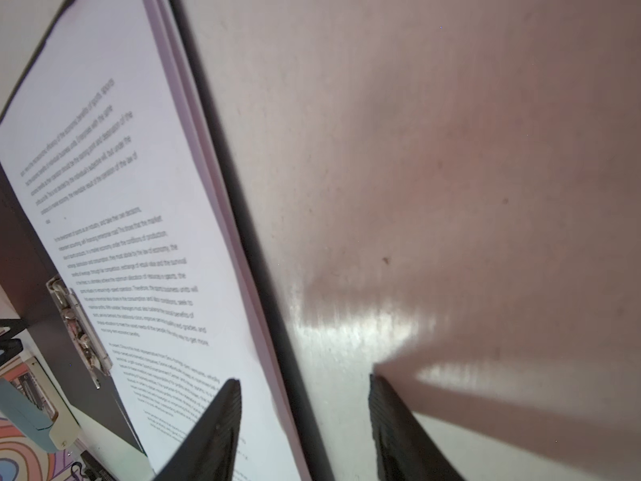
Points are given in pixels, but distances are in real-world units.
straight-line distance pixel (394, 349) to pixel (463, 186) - 2 inches
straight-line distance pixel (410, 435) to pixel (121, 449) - 18 inches
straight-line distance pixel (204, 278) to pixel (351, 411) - 3 inches
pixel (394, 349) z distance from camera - 3 inches
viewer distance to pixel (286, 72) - 3 inches
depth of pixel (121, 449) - 13 inches
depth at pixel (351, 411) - 4 inches
